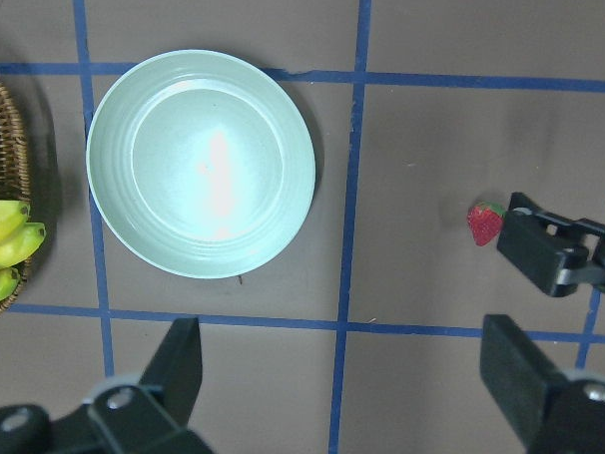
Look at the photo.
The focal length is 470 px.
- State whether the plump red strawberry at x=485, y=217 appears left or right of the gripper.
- right
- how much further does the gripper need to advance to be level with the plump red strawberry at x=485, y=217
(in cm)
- approximately 24.6 cm
